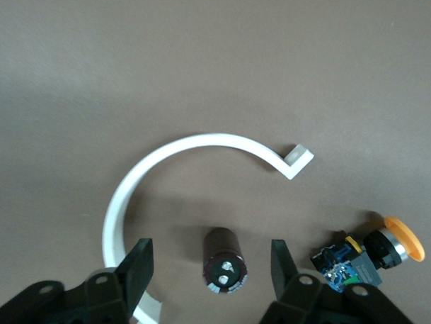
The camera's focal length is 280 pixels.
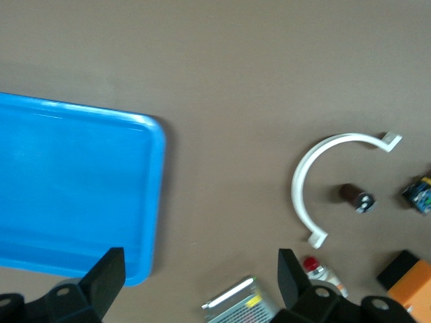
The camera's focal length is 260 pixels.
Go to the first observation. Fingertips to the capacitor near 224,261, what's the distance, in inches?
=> 0.5 inches
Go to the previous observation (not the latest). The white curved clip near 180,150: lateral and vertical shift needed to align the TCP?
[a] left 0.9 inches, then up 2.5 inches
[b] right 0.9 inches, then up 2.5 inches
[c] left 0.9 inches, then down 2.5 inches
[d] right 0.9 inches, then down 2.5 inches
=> [a]
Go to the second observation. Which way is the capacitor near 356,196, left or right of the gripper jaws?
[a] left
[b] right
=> [b]
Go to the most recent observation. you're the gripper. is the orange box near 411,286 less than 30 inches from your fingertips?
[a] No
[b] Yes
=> [b]
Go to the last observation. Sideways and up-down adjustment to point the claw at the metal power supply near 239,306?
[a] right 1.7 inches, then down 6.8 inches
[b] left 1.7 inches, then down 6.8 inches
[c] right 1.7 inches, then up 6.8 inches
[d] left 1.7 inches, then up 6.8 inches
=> [a]
